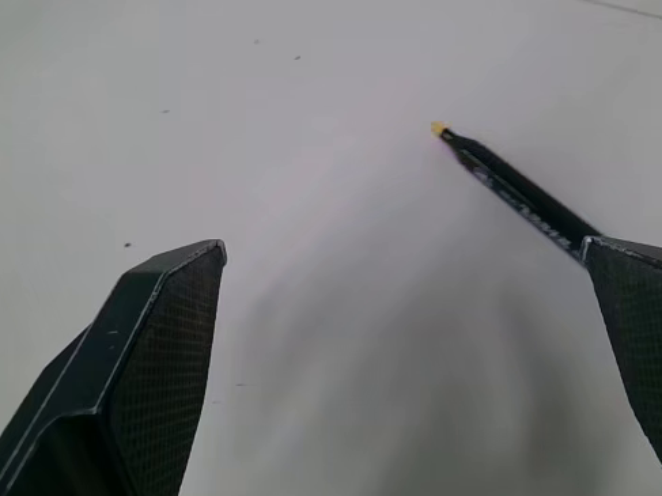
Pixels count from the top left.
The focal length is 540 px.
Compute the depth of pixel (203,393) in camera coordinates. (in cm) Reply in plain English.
The distance from the camera to pixel (203,393) comes out to 8.9 centimetres.
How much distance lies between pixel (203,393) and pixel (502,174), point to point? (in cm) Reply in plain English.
Taking depth into account, pixel (203,393) and pixel (502,174) are 14.2 centimetres apart.
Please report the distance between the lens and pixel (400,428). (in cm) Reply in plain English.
The camera is separated from pixel (400,428) by 15.1 centimetres.
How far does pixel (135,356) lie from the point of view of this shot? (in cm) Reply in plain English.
Pixel (135,356) appears at a camera distance of 6.4 centimetres.
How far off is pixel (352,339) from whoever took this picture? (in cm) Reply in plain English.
By my estimate, pixel (352,339) is 16.7 centimetres from the camera.
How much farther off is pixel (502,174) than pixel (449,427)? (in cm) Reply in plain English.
Along the depth axis, pixel (502,174) lies beyond pixel (449,427) by 4.3 centimetres.
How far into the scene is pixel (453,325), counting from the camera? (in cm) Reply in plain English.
The distance from the camera to pixel (453,325) comes out to 16.8 centimetres.
